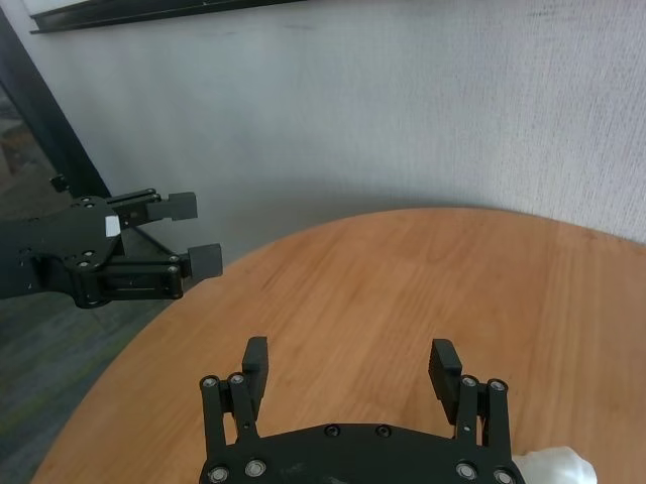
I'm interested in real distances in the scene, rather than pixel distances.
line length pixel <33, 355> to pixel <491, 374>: 1753 millimeters
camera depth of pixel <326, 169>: 672 millimeters
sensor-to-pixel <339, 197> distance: 686 millimeters
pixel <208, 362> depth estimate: 373 millimeters
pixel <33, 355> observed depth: 1507 millimeters
